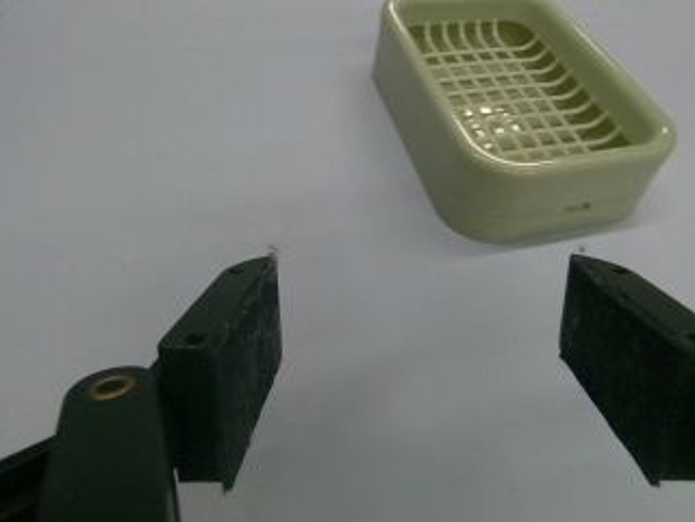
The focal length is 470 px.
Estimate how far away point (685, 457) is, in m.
0.07
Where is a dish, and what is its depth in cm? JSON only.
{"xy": [520, 107], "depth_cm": 19.7}
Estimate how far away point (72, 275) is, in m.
0.15
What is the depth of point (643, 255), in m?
0.17
